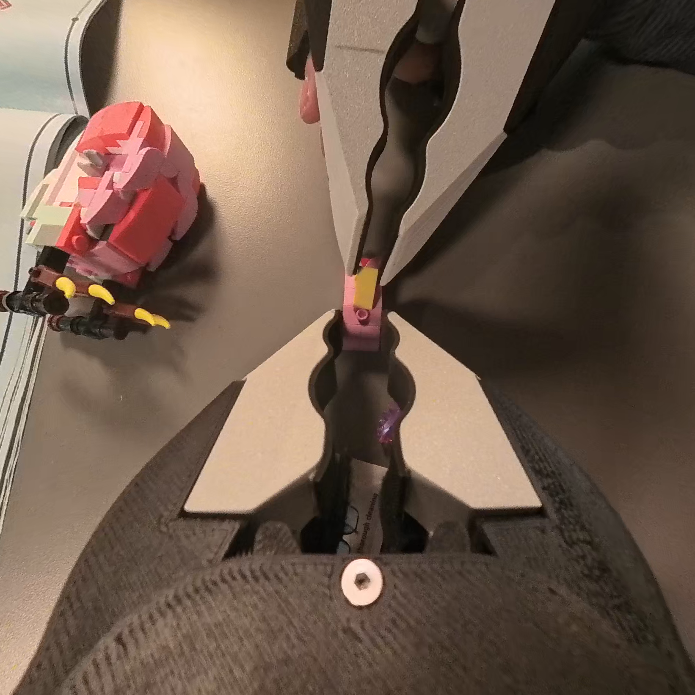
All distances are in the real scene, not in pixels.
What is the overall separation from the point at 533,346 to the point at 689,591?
114mm

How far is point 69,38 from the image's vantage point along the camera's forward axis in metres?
0.170

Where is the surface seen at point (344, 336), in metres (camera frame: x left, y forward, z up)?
(0.001, 0.143, 0.004)

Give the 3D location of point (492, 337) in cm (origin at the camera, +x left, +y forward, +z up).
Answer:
(-6.8, 15.3, 0.4)

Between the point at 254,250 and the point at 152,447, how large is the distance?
94mm

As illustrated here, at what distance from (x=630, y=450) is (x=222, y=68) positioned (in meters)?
0.276

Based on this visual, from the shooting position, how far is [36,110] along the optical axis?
17.1 centimetres

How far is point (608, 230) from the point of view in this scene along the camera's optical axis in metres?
0.168

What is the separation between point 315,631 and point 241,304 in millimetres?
131

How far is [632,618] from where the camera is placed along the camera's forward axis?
0.047m

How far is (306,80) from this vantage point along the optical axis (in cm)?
12.9

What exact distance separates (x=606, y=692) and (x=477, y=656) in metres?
0.015

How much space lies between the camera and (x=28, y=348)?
14.9 centimetres

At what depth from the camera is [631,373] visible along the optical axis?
15.0cm

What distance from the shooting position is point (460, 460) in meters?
0.072

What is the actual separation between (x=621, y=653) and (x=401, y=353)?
7.6cm

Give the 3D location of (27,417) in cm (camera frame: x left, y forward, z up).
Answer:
(12.6, 14.3, -2.8)

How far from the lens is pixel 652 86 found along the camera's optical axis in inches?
7.54
